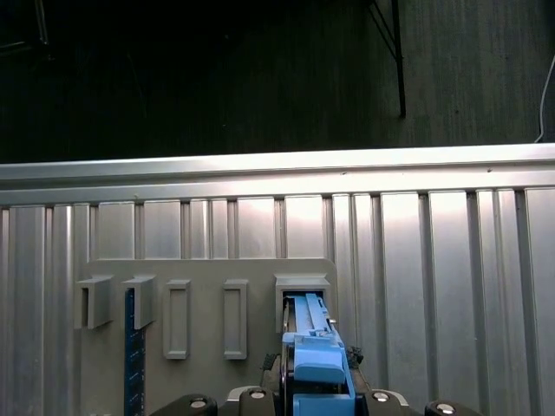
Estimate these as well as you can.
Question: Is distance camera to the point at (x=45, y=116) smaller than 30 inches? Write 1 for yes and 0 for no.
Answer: 0

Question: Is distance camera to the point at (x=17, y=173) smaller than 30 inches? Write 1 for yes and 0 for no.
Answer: 1

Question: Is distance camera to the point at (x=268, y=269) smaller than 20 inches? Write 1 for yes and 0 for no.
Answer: 1

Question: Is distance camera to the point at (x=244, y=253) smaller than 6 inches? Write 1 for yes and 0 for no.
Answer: 0

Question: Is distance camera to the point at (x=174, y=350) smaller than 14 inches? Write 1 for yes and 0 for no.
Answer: 1

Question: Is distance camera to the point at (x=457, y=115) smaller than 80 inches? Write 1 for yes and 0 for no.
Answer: 1

